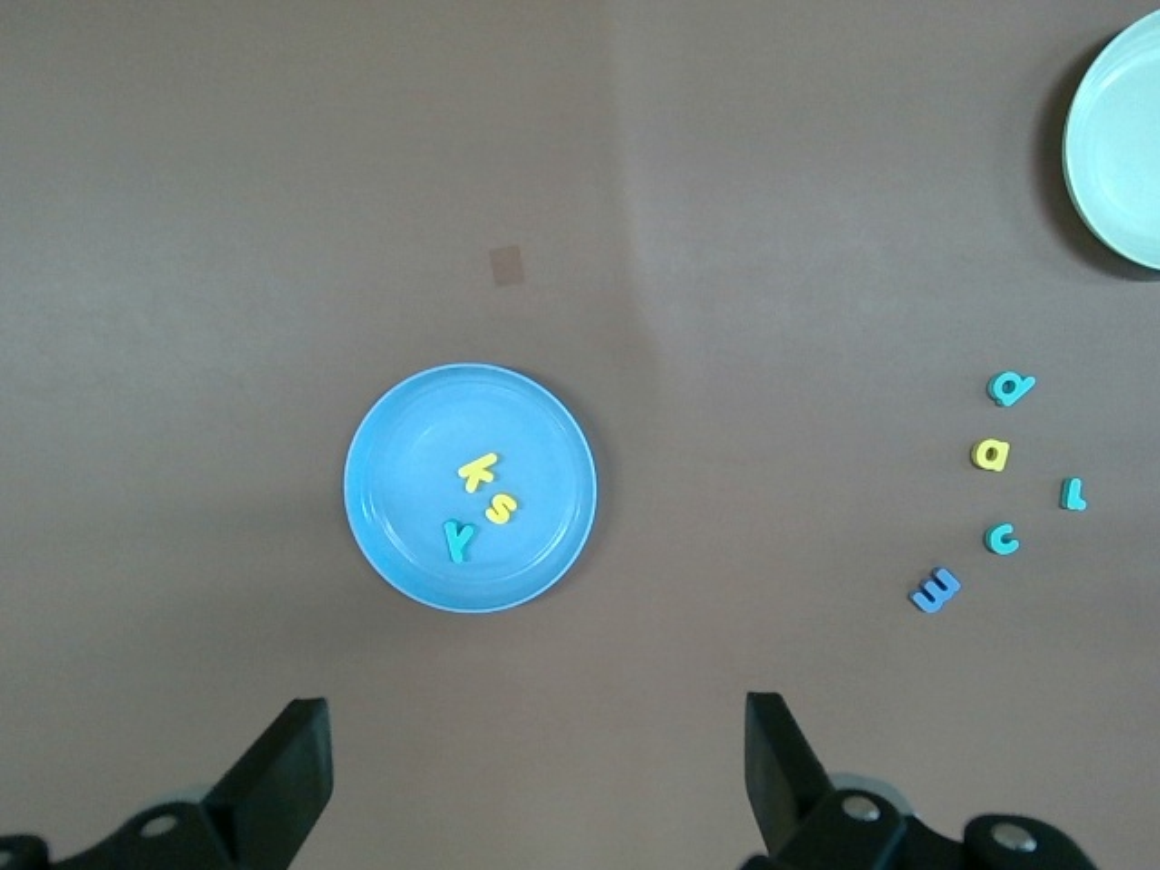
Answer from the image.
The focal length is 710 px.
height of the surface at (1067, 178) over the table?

Around 1.8 cm

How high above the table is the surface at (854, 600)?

Around 0.0 cm

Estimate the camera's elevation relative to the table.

Around 56.8 cm

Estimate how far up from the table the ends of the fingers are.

Around 41.1 cm

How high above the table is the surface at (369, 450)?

Around 1.9 cm

